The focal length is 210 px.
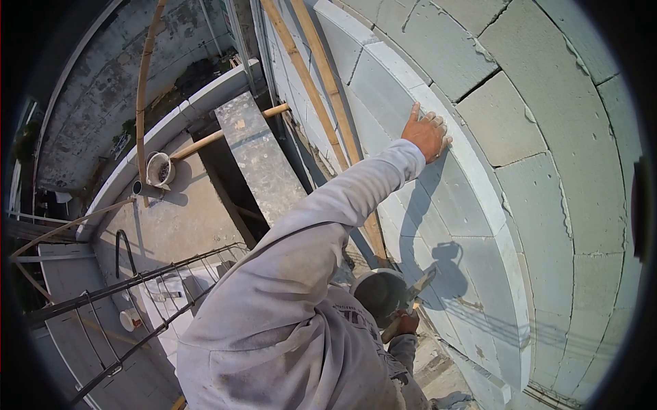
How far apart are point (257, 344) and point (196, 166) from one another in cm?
161.2

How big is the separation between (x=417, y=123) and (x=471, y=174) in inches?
7.62

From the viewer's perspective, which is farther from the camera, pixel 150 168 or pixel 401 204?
pixel 150 168

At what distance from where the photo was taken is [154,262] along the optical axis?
1303 millimetres

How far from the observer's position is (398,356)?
413mm

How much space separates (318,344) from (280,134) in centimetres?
243.2

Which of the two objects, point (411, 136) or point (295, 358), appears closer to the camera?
point (295, 358)

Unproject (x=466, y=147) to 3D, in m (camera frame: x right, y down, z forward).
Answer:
(0.345, -0.155, 0.426)

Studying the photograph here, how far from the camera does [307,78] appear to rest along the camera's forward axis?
2.101 ft

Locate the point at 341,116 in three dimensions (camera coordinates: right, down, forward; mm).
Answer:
(46, -329, 696)

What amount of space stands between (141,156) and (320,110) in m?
1.21

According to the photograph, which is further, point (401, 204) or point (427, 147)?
point (401, 204)

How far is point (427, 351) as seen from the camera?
68.04 inches

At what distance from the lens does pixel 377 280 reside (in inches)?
37.45

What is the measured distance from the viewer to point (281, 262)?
194 mm

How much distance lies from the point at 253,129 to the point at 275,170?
1.161 feet

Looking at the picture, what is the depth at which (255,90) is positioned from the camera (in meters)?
1.55

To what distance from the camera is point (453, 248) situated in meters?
0.64

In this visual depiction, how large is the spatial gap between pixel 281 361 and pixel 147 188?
1.63 m

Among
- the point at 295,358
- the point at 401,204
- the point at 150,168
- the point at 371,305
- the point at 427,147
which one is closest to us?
the point at 295,358

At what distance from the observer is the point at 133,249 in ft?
4.13

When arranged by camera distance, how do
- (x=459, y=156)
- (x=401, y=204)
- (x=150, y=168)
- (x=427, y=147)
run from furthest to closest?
1. (x=150, y=168)
2. (x=401, y=204)
3. (x=459, y=156)
4. (x=427, y=147)

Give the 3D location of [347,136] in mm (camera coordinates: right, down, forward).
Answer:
(72, -277, 768)
